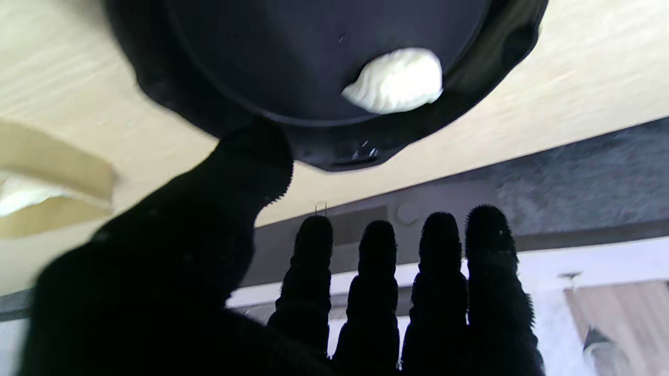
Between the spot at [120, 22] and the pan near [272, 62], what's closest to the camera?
It looks like the spot at [120, 22] is nearer.
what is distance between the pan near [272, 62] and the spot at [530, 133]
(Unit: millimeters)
I'd say 311 millimeters.
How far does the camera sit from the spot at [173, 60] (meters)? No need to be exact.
Estimated at 0.16 meters.
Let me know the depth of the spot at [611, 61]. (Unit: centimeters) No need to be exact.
Looks like 24 centimeters.
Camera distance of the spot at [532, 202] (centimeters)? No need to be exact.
I'd say 39 centimeters.
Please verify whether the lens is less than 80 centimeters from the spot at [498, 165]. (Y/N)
Y
